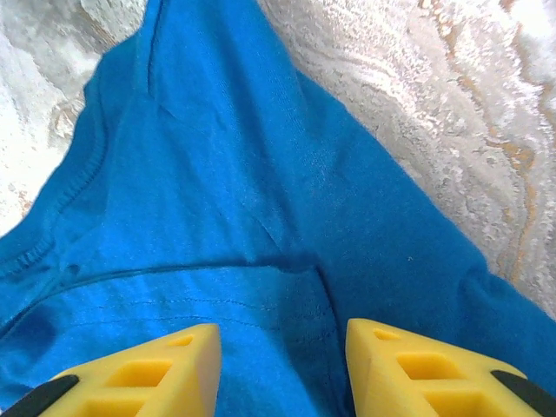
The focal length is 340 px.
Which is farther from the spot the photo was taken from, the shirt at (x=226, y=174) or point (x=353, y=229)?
The shirt at (x=226, y=174)
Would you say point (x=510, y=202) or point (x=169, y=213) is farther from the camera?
Point (x=169, y=213)
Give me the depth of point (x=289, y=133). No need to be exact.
11 cm
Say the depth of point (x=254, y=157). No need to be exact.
12 cm
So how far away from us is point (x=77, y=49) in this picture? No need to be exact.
19 cm
